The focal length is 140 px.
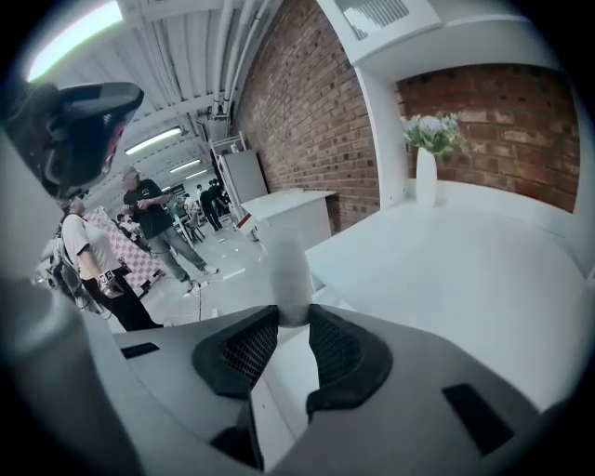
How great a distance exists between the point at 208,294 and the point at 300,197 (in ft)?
4.64

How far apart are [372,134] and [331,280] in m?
0.78

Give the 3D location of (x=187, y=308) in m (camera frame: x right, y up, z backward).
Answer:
(-1.175, -0.794, -1.193)

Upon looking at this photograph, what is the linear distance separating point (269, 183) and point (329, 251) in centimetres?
215.8

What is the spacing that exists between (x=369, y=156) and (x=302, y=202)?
0.51 metres

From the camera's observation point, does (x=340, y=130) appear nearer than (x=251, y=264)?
Yes

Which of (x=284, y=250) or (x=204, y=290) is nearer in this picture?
(x=284, y=250)

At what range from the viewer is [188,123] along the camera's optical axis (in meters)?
2.21

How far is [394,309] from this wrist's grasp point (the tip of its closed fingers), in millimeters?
161

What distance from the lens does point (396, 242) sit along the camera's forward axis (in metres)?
0.28

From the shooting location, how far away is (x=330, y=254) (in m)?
0.32

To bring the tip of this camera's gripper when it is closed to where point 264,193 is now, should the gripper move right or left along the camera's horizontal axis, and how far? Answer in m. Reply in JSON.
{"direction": "left", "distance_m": 0.508}

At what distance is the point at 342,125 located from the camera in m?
0.70

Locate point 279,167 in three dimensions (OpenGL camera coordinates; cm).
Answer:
(-20.7, 85.4, -167.1)

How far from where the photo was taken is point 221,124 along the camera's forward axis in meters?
2.46

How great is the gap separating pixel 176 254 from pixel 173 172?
2842 millimetres

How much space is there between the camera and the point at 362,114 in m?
0.57

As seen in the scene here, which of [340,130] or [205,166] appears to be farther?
[205,166]

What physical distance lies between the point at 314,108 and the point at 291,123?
354 millimetres

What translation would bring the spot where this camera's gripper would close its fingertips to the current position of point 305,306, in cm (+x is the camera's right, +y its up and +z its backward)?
(1.5, -0.5, 0.0)

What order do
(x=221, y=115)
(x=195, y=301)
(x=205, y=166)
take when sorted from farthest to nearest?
(x=205, y=166), (x=221, y=115), (x=195, y=301)

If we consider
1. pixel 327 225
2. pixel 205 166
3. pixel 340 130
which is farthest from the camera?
pixel 205 166

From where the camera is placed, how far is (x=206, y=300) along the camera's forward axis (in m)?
1.25

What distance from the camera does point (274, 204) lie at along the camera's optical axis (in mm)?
1090

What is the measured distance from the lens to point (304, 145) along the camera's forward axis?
3.556 ft

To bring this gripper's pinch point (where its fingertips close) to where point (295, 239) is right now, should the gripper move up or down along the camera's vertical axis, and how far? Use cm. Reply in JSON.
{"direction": "up", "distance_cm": 4.9}

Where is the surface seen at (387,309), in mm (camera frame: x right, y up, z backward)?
(128, -103, -162)
